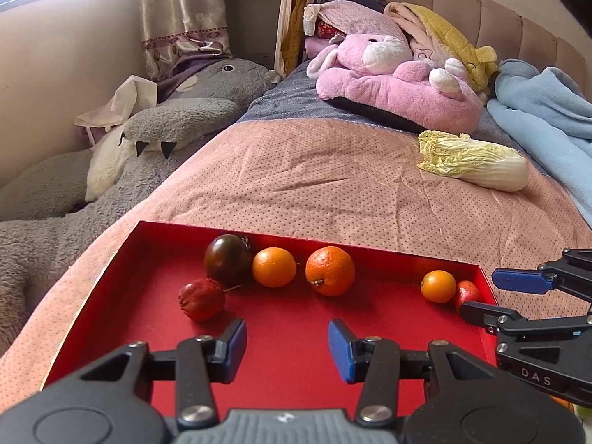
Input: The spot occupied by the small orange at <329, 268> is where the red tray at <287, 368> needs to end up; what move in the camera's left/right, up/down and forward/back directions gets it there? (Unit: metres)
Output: right by 0.032, then up by 0.070, then forward by 0.029
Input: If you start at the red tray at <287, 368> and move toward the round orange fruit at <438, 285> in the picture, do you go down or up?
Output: up
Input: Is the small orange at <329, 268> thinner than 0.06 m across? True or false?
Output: True.
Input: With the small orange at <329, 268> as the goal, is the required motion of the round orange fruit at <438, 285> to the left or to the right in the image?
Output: left
